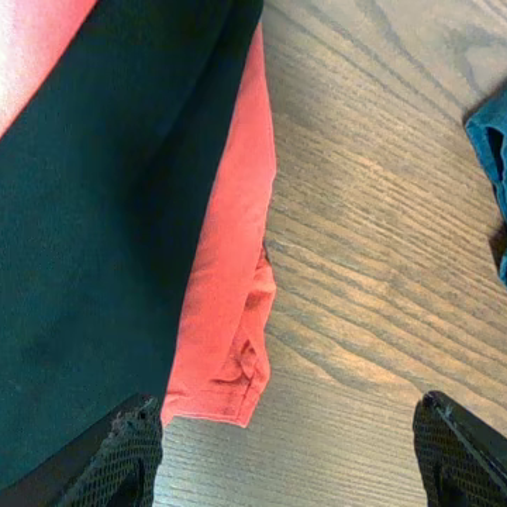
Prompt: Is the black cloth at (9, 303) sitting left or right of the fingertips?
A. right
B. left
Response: B.

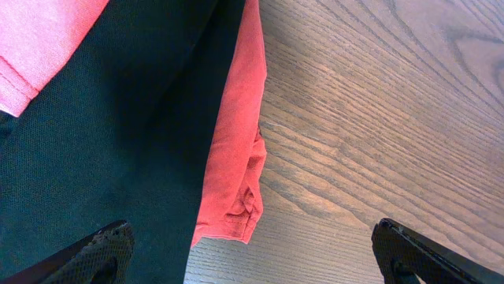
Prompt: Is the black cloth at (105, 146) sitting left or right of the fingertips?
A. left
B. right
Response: A.

